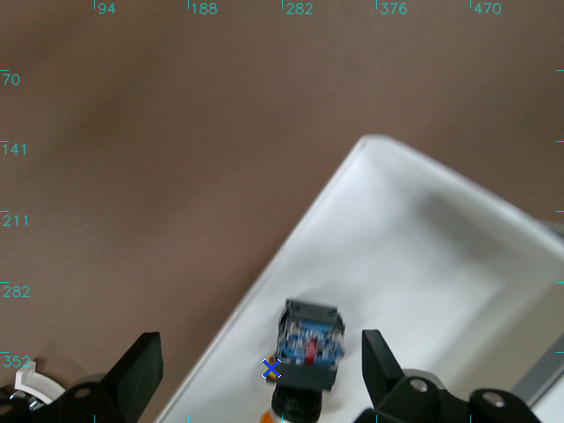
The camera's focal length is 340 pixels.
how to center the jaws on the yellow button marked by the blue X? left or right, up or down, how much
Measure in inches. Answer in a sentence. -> The in-plane displacement between the gripper axis and the yellow button marked by the blue X amounts to 0.1 inches right and 1.8 inches down.
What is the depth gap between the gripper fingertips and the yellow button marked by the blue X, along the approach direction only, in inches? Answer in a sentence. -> In the pointing direction, the distance still to close between the jaws and the yellow button marked by the blue X is 1.9 inches.
